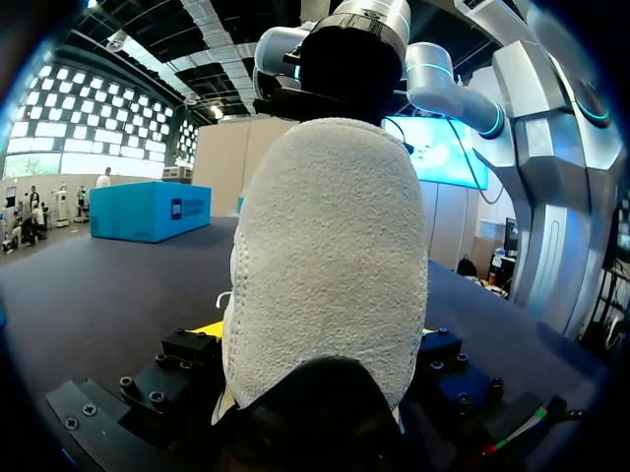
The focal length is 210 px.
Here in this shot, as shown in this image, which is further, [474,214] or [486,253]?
[474,214]

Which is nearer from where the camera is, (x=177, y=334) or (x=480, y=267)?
(x=177, y=334)

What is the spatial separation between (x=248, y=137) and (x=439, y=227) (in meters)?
2.598

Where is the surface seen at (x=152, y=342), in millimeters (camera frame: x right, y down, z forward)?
(-123, 78, 108)

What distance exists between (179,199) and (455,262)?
2.946m

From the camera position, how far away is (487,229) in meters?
2.039

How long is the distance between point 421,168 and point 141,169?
6030mm

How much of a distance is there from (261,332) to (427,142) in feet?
6.749

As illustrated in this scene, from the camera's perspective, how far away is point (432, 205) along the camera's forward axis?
220.0cm

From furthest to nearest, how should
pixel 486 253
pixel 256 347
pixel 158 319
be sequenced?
1. pixel 486 253
2. pixel 158 319
3. pixel 256 347

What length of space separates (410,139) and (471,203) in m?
1.344

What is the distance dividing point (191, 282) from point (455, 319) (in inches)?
12.41

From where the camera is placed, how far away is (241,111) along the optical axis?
17.117ft

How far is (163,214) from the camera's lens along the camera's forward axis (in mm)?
399

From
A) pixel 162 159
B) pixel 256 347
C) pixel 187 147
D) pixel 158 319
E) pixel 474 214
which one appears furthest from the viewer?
pixel 187 147

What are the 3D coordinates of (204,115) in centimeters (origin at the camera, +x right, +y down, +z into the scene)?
(-351.0, -402.2, 512.4)

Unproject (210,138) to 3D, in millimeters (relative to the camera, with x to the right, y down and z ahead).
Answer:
(-1365, -1354, 2265)

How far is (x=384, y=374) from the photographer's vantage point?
1.92 inches

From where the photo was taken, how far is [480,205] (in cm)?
216.7

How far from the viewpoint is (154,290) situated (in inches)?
7.30

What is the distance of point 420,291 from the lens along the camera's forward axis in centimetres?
5.5

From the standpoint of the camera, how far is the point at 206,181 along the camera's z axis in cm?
237.8

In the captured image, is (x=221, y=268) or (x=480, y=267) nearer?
(x=221, y=268)
